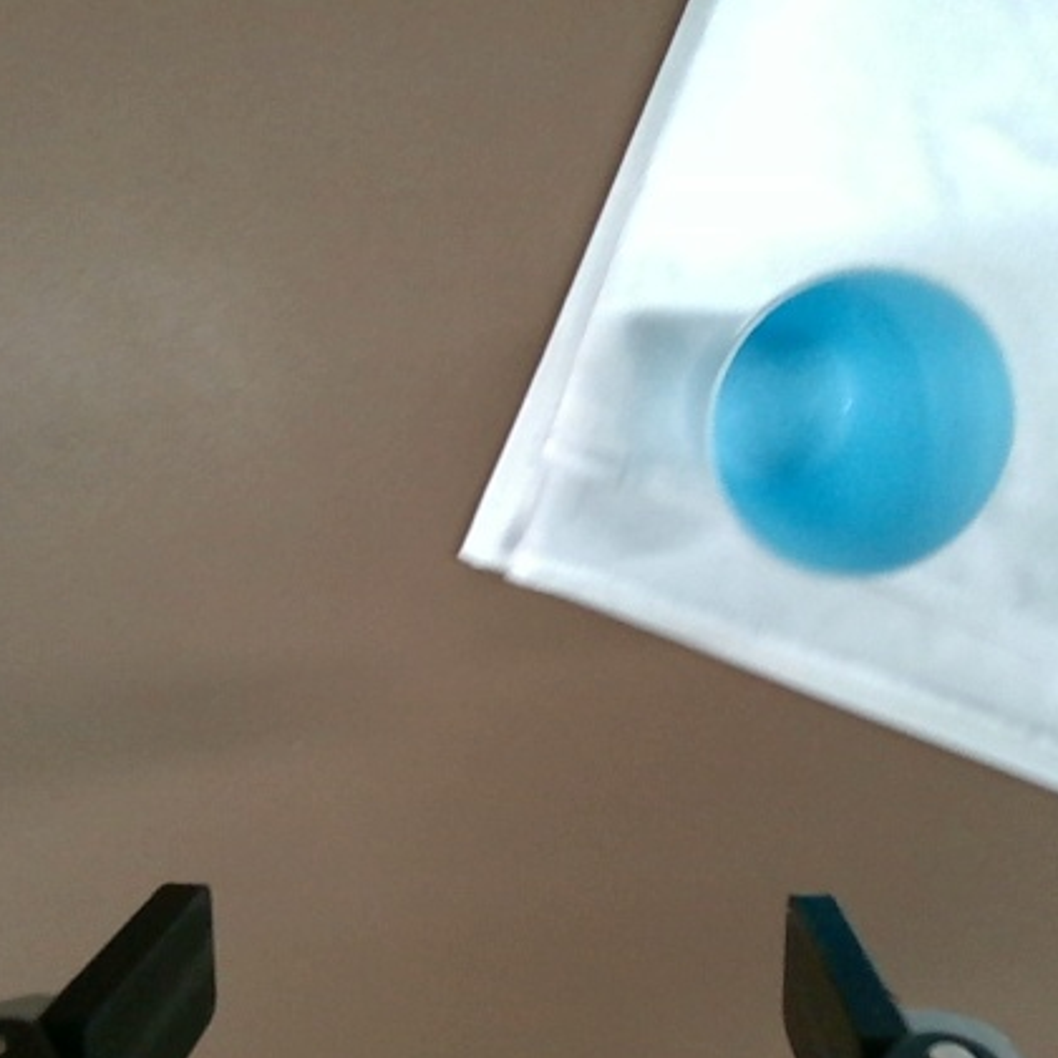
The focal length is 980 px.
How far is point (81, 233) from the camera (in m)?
0.295
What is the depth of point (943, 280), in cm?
31.1
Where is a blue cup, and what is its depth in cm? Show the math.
Pixel: (865, 396)
Edges: (711, 421), (1011, 421)
Apparent span = 1011 - 711 = 300 px
Real span: about 9.2 cm
Distance = focal length * real span / apparent span = 980 * 9.2 / 300 = 30.1 cm
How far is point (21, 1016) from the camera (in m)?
0.114
